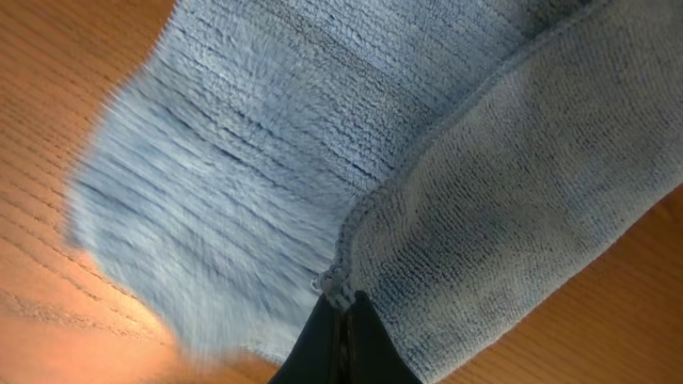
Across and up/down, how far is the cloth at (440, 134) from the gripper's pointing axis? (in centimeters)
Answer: Go 4.2 cm to the right and 3.2 cm up.
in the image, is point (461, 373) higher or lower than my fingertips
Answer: In the image, point (461, 373) appears lower than the fingertips.
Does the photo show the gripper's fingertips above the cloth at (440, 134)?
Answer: No.
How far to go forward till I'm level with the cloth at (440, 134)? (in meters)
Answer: Roughly 0.071 m ahead of the tips.
